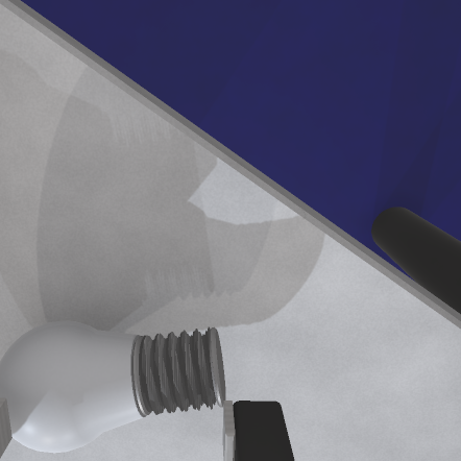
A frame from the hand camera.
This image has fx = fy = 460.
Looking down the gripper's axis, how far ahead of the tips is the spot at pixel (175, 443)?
Approximately 1.7in.
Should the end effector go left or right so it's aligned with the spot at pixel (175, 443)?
I'd say right.
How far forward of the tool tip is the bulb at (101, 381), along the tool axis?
Approx. 0.4in.
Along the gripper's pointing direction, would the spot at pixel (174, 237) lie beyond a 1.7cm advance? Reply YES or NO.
YES
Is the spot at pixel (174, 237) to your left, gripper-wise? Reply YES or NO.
NO
